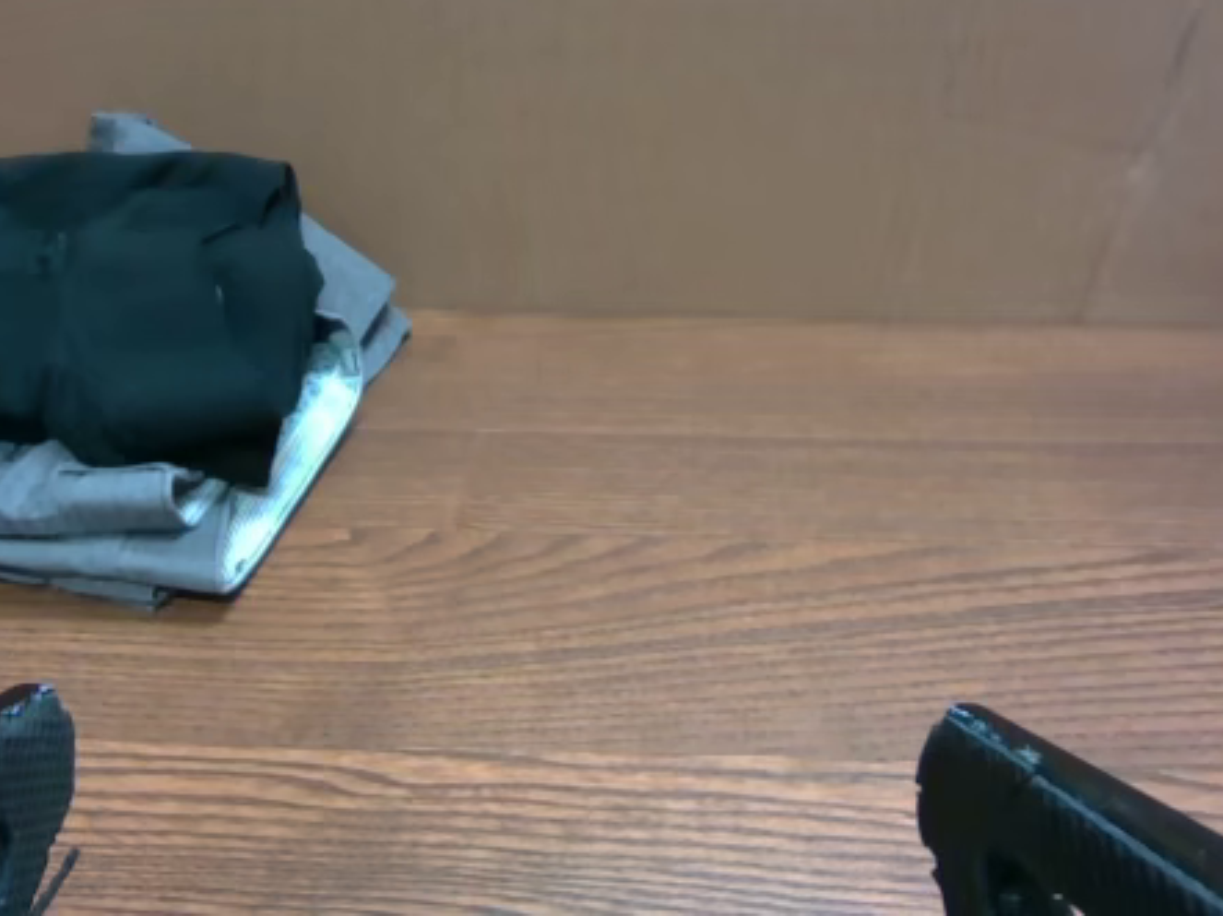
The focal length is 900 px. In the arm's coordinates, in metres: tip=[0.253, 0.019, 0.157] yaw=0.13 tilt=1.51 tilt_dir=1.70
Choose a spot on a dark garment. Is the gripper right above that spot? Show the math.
Dark garment: at (87, 311)
Spot straight below the gripper: below the image
Offset right in the image ≈ -0.173 m
Offset up in the image ≈ 0.283 m
Image right, in the arm's axes = (cos(yaw), sin(yaw)) = (cos(0.13), sin(0.13)) = (0.992, 0.130)
Image up, in the arm's axes = (-sin(yaw), cos(yaw)) = (-0.130, 0.992)
Move = offset right × image right + offset up × image up = -0.173 × (0.992, 0.130) + 0.283 × (-0.130, 0.992) = (-0.208, 0.258) m
New position = tip + move = (0.253, 0.019) + (-0.208, 0.258) = (0.045, 0.277) m
Length of the move = √((-0.208)² + 0.258²) = 0.331 m
Lined up (within 0.02 m)? 0.331 ≥ 0.02, so no
